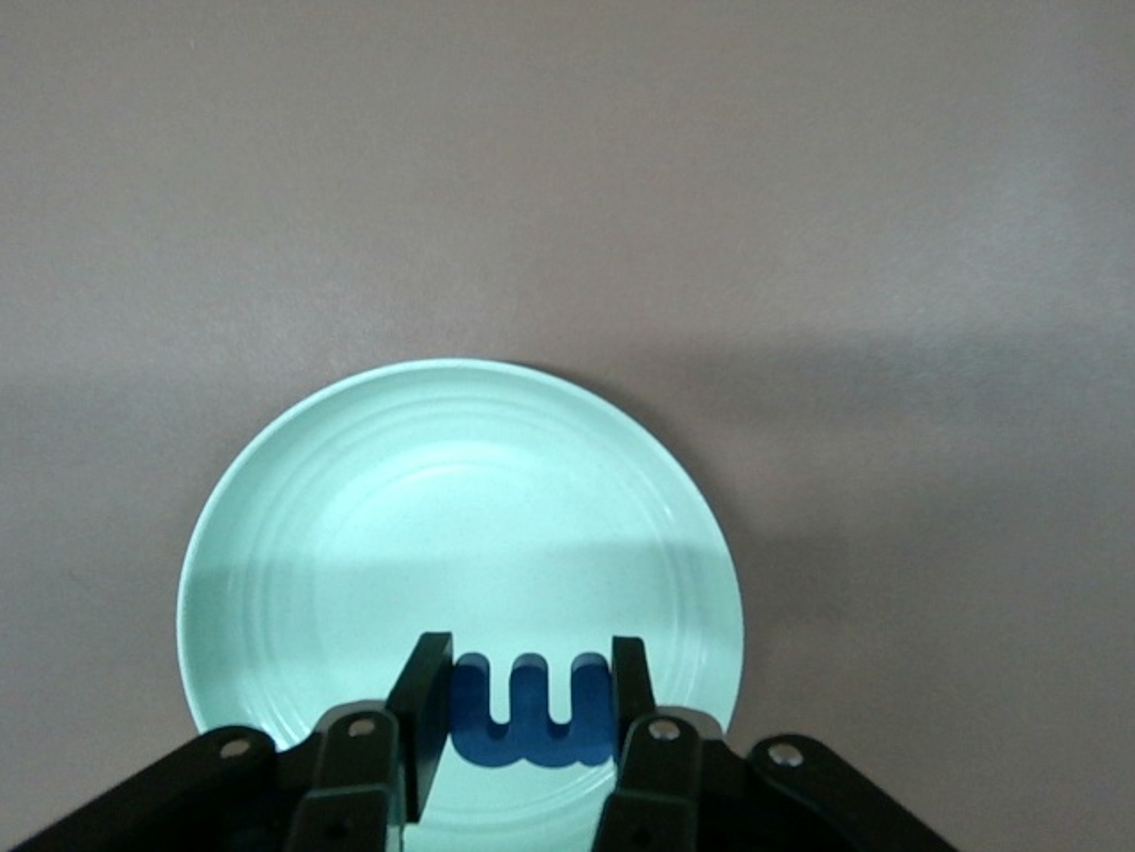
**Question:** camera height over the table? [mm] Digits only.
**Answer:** 259

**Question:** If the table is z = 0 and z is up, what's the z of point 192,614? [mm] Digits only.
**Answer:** 24

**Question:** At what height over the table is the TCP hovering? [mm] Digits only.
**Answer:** 102

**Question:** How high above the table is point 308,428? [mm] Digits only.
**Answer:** 18

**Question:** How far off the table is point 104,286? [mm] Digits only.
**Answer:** 0

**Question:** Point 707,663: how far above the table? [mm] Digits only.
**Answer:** 20

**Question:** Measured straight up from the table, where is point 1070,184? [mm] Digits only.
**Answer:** 0

